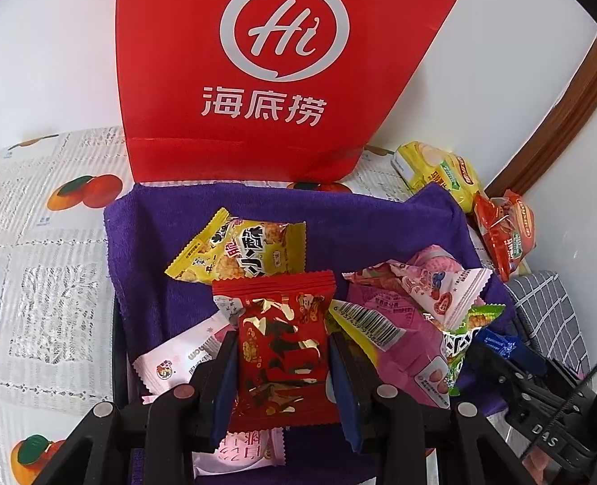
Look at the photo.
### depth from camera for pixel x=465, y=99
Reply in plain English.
Pixel x=465, y=99 has a depth from the camera of 33.6 centimetres.

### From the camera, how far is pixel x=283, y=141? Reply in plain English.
In this image, the depth of pixel x=283, y=141 is roughly 22.8 centimetres.

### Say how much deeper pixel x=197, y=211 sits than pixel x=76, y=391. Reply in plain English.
The range offset of pixel x=197, y=211 beyond pixel x=76, y=391 is 8.3 centimetres.

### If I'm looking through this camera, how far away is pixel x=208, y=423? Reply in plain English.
In camera coordinates, pixel x=208, y=423 has a depth of 6.0 centimetres.

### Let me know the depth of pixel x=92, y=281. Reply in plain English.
The photo places pixel x=92, y=281 at a depth of 15.7 centimetres.

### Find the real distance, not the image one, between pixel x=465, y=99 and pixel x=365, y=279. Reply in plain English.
Pixel x=465, y=99 and pixel x=365, y=279 sit about 36.5 centimetres from each other.

